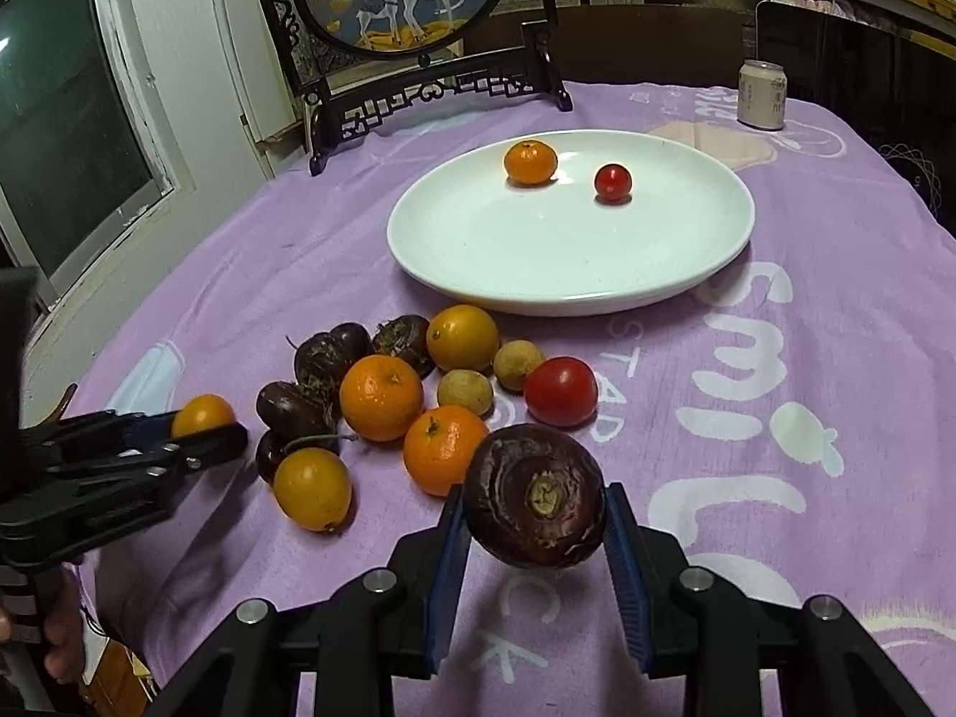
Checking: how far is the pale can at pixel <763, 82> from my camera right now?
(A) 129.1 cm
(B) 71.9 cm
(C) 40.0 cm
C
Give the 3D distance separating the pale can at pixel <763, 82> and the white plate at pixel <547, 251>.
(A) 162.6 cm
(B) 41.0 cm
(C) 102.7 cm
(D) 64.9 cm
B
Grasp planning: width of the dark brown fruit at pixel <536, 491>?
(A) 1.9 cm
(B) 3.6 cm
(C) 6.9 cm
B
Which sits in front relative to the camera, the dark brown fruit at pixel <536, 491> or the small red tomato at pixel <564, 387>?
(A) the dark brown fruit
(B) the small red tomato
A
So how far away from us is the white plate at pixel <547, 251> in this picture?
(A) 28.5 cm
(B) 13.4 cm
A
